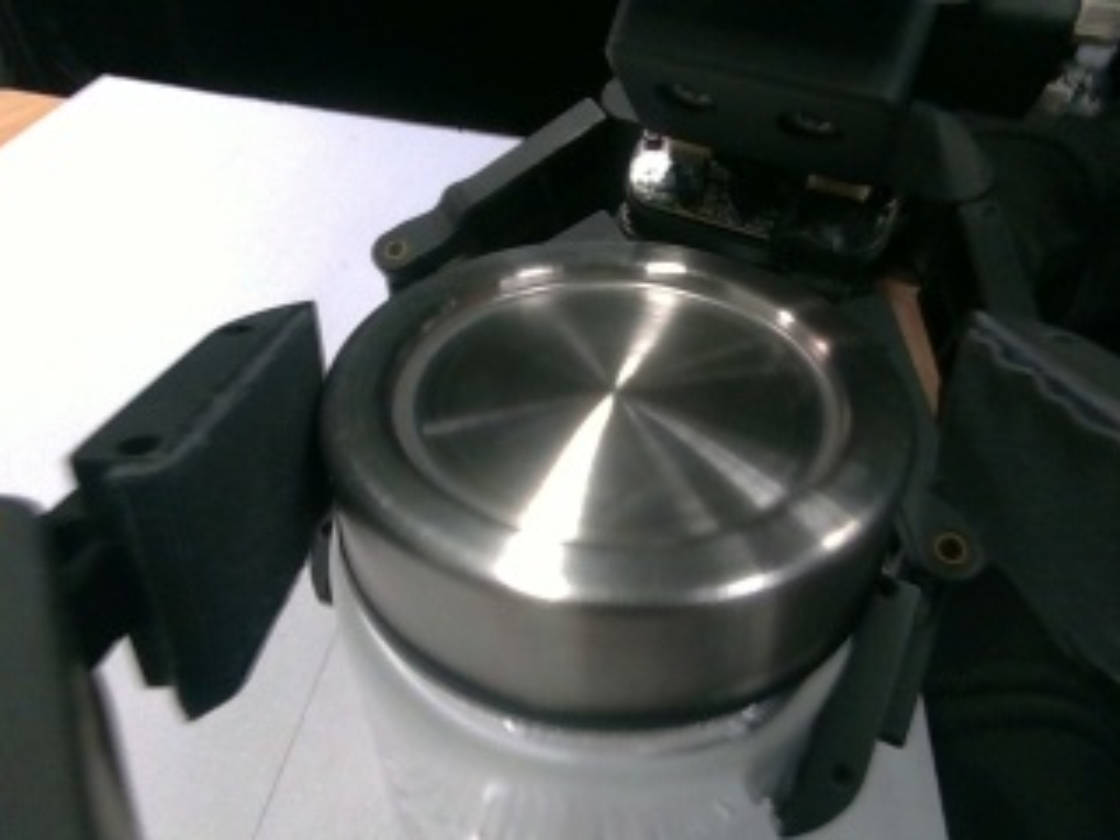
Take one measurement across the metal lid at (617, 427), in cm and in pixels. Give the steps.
Physical size ≈ 6.1 cm
Edge pixels: (617, 246), (617, 719)
Size in the image = 719 - 246 = 473 px
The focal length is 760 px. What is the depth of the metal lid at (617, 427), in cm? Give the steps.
Distance from the camera = focal length * physical size / size in the image = 760 * 6.1 / 473 = 9.8 cm
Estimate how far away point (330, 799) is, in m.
0.221
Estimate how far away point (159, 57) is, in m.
1.056
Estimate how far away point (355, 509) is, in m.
0.086
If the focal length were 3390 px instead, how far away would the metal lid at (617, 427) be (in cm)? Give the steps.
Distance from the camera = focal length * physical size / size in the image = 3390 * 6.1 / 473 = 43.7 cm
